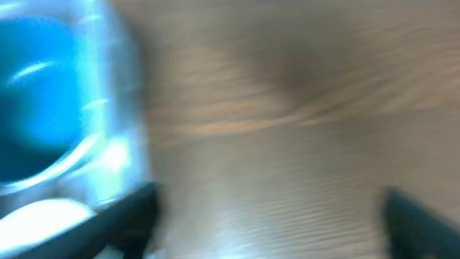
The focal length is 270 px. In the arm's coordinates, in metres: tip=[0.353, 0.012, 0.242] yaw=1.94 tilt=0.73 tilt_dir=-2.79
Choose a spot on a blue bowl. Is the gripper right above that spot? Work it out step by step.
Blue bowl: pixel (40, 99)
Where the gripper would land: (264, 194)
Gap right in the image ≈ -0.295 m
Gap up in the image ≈ 0.113 m
Image right, in the arm's axes = (cos(yaw), sin(yaw)) = (cos(1.94), sin(1.94)) = (-0.361, 0.933)
Image up, in the arm's axes = (-sin(yaw), cos(yaw)) = (-0.933, -0.361)
Move = gap right × image right + gap up × image up = -0.295 × (-0.361, 0.933) + 0.113 × (-0.933, -0.361) = (0.001, -0.316) m
New position = tip + move = (0.353, 0.012) + (0.001, -0.316) = (0.354, -0.304) m
Length of the move = √(0.001² + (-0.316)²) = 0.316 m
Lined up (within 0.02 m)? 0.316 ≥ 0.02, so no
